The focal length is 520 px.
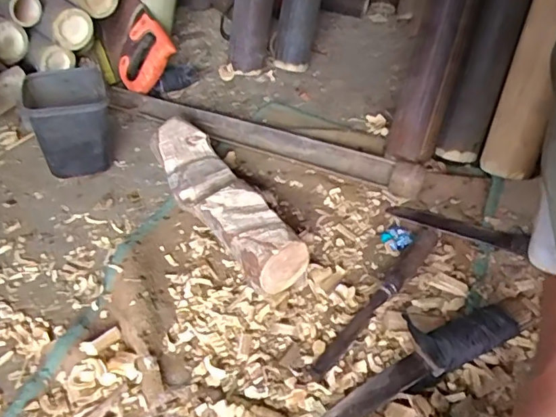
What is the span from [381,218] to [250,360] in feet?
0.890

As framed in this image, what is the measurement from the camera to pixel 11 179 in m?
0.749

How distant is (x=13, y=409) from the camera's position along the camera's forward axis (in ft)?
1.610

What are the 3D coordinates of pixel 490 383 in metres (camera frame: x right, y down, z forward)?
(0.209, 0.173, 0.525)

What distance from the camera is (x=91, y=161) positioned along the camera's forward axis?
2.397 ft

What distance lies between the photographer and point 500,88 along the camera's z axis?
727 mm

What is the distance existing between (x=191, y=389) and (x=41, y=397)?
14.8 cm

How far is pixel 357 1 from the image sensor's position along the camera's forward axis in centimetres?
112.8

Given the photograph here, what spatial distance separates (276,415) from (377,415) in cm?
9.7

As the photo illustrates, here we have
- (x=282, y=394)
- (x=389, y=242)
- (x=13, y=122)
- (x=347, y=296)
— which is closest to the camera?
(x=282, y=394)

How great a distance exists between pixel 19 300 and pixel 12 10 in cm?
51.8

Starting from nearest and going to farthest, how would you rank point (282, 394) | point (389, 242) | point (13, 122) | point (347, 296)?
point (282, 394), point (347, 296), point (389, 242), point (13, 122)

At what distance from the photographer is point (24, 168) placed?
2.517 ft

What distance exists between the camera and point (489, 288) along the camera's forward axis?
2.016 feet

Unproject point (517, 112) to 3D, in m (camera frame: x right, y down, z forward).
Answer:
(0.311, -0.125, 0.694)

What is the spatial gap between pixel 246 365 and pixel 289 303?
0.091m

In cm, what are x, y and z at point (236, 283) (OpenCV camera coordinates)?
(-4.9, 8.9, 61.1)

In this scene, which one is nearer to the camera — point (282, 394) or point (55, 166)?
point (282, 394)

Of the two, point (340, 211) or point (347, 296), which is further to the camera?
point (340, 211)

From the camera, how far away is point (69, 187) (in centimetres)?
73.4

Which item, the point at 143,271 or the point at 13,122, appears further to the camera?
the point at 13,122

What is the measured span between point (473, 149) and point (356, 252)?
24.9 centimetres

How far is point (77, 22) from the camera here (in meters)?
0.883
